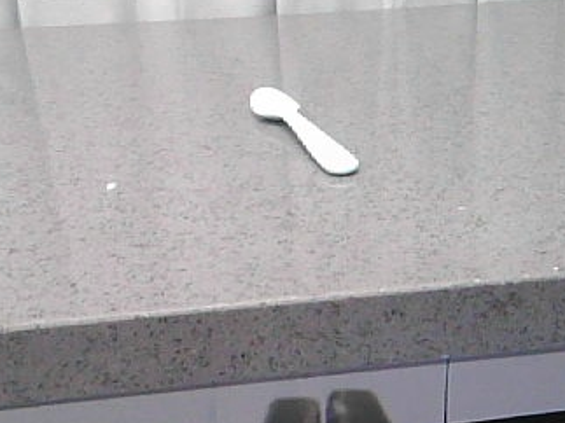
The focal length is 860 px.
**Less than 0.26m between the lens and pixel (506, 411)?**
No.

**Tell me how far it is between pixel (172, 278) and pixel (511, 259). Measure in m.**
From pixel (172, 278) to pixel (511, 259) it is 0.158m.

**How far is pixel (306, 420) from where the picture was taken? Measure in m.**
The camera sees pixel (306, 420) at a depth of 0.106m.

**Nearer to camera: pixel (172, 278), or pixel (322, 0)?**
When pixel (172, 278) and pixel (322, 0) are compared by distance to the camera, the closer is pixel (172, 278).

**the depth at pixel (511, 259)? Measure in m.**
From the viewpoint of this photo, pixel (511, 259) is 0.402m away.

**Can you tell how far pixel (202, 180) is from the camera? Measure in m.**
Pixel (202, 180) appears at a camera distance of 0.513m.

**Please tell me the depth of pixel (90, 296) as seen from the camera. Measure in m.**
Pixel (90, 296) has a depth from the camera of 0.390m.

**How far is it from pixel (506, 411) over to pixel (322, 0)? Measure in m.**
The distance separating pixel (506, 411) and pixel (322, 0) is roughly 0.633m.

